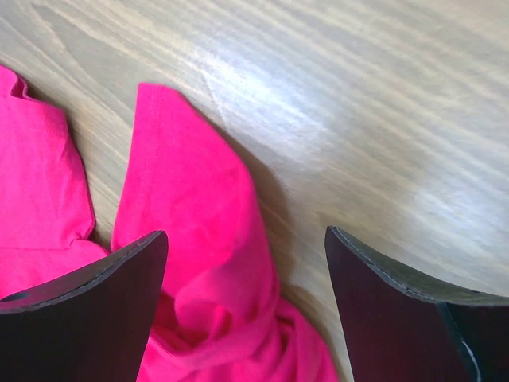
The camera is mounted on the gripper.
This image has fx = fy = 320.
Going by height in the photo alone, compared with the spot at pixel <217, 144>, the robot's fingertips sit lower.
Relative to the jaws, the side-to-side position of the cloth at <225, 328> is 1.4 cm left.
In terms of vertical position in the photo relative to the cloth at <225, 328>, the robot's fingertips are further up.
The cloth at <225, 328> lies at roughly 19.6 cm from the camera.
